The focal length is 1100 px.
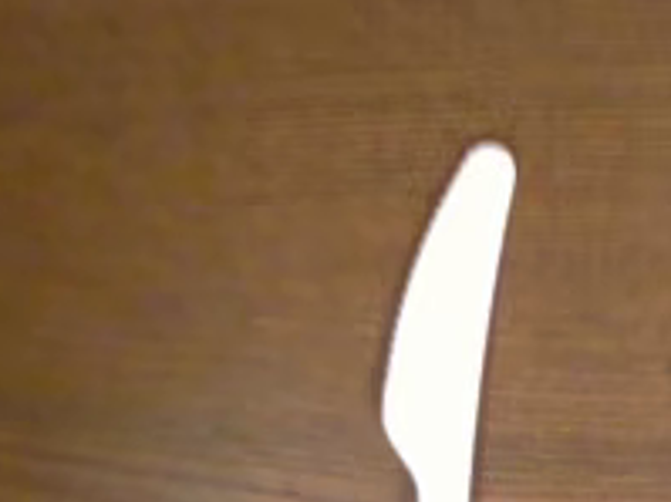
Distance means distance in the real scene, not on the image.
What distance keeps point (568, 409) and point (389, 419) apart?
0.043 metres

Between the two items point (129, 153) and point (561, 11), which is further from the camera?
point (129, 153)

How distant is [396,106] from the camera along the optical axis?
0.253 m

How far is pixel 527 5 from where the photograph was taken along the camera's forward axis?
0.242m

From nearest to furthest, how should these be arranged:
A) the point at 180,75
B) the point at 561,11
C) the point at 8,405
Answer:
1. the point at 561,11
2. the point at 180,75
3. the point at 8,405

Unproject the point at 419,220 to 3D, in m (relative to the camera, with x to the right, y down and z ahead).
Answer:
(0.020, -0.007, 0.256)

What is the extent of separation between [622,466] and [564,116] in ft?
0.275

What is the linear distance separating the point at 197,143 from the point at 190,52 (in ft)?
0.067

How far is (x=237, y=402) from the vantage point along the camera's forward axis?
27.6 cm

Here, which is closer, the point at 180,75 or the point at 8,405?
the point at 180,75

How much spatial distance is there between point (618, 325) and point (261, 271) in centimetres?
8.6

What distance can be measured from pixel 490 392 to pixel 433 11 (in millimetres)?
88

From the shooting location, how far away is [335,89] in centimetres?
25.6

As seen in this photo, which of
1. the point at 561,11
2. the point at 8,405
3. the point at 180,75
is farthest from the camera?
the point at 8,405

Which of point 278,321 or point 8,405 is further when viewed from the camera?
point 8,405

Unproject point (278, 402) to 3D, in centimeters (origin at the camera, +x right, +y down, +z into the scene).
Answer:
(-1.4, 3.8, 27.3)

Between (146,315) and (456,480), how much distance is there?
0.087m

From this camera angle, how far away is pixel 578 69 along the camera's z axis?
241 millimetres

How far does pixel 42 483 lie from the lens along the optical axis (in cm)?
29.5

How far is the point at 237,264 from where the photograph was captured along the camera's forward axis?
270 mm

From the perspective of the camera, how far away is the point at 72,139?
27.5cm

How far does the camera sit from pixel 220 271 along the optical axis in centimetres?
27.1

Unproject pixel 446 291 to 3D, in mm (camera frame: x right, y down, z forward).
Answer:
(26, 10, 254)
